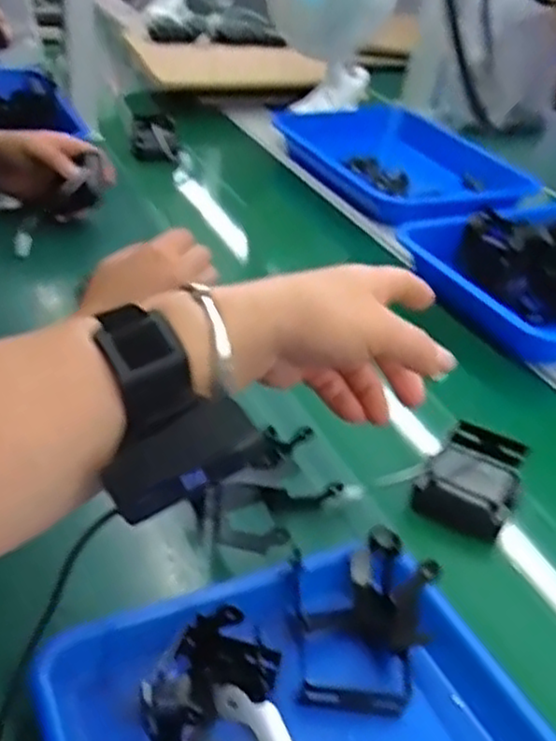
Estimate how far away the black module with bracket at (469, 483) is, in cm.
56.0
